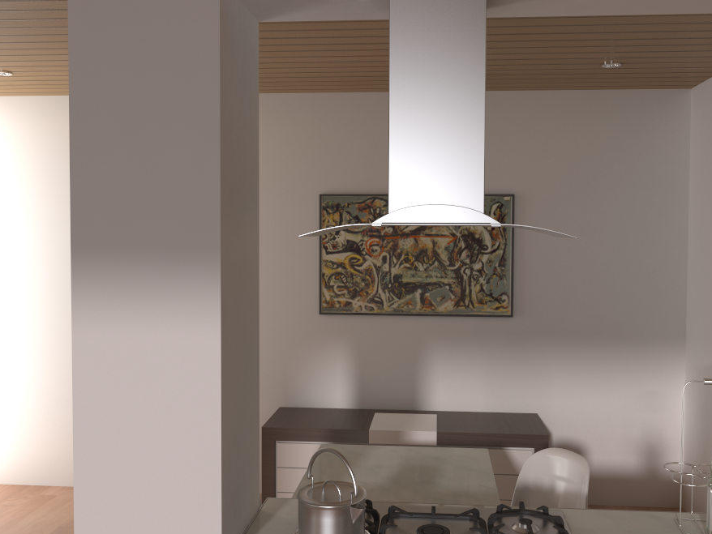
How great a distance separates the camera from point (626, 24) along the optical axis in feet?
10.2

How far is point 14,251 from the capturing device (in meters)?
5.05

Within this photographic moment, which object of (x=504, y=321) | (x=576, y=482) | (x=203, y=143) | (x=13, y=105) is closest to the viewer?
(x=203, y=143)

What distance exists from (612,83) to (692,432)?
7.29ft

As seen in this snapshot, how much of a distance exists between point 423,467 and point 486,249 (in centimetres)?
190

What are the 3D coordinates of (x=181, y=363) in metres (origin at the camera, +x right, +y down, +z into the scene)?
(-0.45, 0.25, 1.88)

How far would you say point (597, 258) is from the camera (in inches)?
181

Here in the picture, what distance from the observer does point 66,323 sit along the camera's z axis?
5030 millimetres

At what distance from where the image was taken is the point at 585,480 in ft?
9.41

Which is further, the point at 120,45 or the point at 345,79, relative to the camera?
the point at 345,79

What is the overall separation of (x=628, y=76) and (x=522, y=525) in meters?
2.99

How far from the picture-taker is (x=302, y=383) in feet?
16.0

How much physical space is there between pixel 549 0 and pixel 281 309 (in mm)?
3228

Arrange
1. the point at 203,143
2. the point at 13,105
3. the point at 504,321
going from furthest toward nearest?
the point at 13,105
the point at 504,321
the point at 203,143

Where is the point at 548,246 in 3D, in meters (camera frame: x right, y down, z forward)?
(1.25, -0.13, 4.63)

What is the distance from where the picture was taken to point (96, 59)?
187cm

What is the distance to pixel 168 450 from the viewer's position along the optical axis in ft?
6.23

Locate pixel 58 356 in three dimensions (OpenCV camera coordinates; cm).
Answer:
(-205, 62, 505)

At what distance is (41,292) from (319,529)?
150 inches

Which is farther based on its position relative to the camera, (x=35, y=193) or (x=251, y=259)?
(x=35, y=193)

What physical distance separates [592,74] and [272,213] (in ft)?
7.18

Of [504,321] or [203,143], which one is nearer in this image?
[203,143]

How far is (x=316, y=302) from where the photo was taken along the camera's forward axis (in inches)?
190
